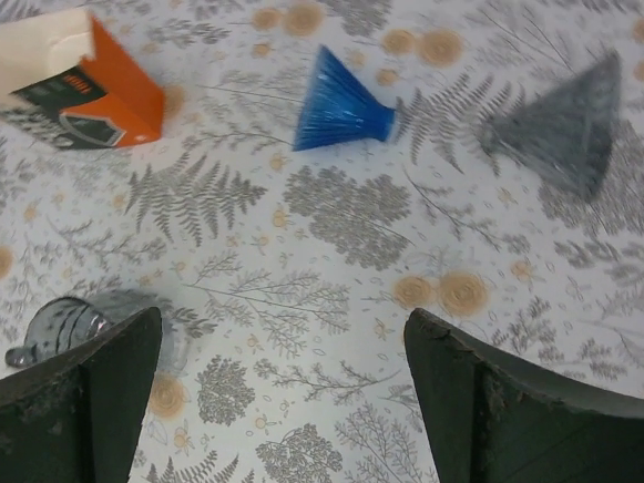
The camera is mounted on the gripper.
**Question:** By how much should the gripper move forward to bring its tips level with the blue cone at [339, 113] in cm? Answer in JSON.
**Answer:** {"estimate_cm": 27.1}

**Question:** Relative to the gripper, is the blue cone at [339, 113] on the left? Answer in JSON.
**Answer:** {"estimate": false}

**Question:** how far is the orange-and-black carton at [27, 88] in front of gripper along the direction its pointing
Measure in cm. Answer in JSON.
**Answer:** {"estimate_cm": 26.5}

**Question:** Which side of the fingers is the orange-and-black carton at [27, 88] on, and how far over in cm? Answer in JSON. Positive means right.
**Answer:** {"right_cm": -21.2}

